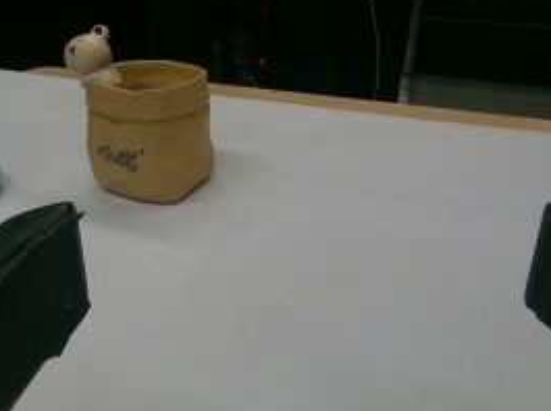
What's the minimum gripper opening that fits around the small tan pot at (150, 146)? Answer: 7.7 cm
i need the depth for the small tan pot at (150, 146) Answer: 27.5 cm
